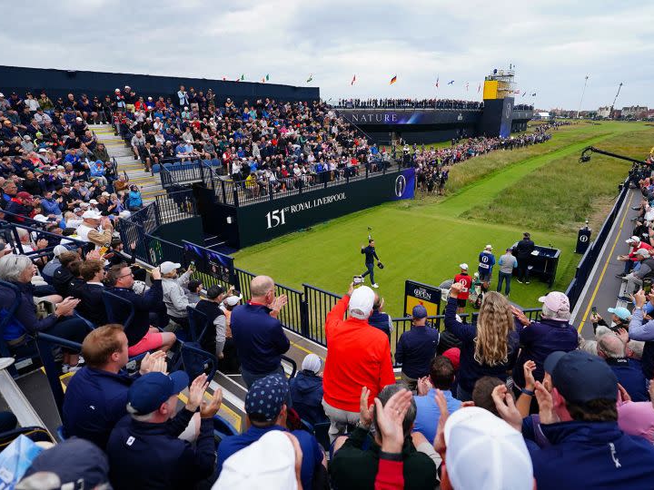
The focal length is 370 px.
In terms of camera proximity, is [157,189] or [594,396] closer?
[594,396]

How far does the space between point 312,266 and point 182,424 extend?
1134 centimetres

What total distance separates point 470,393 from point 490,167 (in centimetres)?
3386

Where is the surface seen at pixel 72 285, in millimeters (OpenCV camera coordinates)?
(-3363, 536, 5207)

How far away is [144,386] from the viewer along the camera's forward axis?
94.4 inches

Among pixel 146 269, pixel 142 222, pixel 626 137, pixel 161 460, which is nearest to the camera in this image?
pixel 161 460

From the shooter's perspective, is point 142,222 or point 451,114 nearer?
point 142,222

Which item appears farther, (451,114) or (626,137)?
(626,137)

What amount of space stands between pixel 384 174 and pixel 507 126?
45253 mm

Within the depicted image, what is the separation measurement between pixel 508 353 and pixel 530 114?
8355 centimetres

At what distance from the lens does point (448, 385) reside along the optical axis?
3.34 meters

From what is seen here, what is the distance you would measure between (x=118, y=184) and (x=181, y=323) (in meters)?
9.86

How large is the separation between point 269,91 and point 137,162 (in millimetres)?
13276

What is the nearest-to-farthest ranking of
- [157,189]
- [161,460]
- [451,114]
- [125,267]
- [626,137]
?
[161,460], [125,267], [157,189], [451,114], [626,137]

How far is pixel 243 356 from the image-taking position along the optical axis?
4.43m

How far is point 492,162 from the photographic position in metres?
35.7

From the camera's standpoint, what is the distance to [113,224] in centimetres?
1133

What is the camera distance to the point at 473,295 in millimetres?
10054

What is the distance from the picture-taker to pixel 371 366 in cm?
342

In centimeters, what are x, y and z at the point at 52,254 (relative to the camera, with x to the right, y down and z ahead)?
(-526, 18, 758)

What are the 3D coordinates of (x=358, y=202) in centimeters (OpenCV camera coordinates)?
(191, -248, 2175)

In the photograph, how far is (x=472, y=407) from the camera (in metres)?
1.92

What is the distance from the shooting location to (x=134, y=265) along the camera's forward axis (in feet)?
26.0
